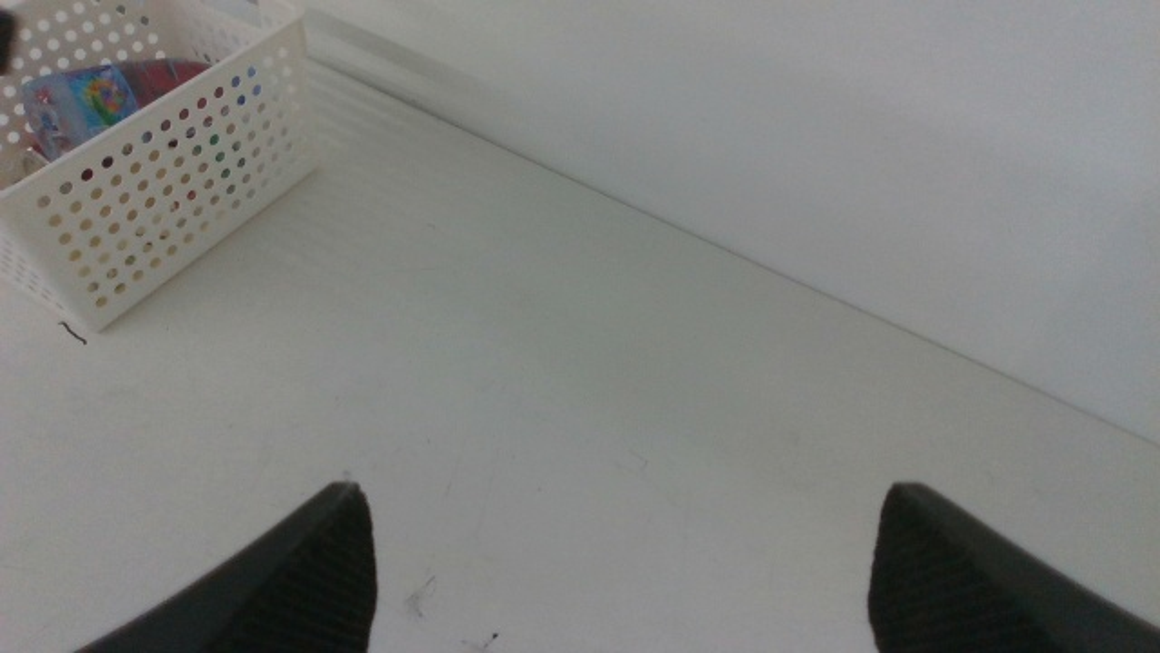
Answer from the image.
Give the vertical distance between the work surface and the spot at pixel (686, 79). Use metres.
around 0.139 m
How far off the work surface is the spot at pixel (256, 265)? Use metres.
around 0.000 m
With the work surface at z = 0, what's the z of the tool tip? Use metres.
around 0.375 m
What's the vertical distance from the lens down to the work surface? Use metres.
around 0.487 m
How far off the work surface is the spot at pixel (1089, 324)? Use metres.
around 0.078 m
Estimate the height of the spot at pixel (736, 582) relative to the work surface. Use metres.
around 0.000 m
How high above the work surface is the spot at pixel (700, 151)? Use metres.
around 0.083 m
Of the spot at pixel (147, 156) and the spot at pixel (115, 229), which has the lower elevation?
the spot at pixel (115, 229)
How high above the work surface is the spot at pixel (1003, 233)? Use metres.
around 0.120 m
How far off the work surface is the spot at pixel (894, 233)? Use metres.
around 0.084 m
